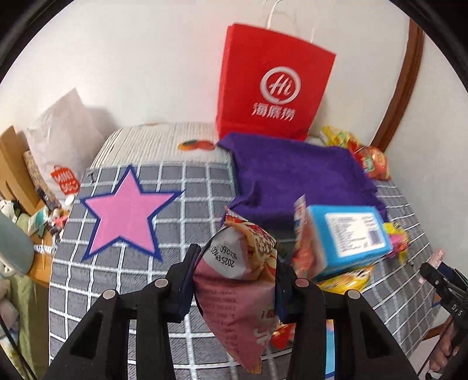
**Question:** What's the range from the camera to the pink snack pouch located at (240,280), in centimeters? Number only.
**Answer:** 8.1

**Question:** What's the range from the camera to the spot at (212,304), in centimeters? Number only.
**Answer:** 8.0

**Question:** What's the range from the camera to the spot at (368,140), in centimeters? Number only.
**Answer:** 58.0

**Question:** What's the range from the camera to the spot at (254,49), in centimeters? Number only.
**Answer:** 23.3

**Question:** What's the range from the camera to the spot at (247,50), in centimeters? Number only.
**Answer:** 23.5

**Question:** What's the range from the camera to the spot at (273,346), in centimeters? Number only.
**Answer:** 15.1

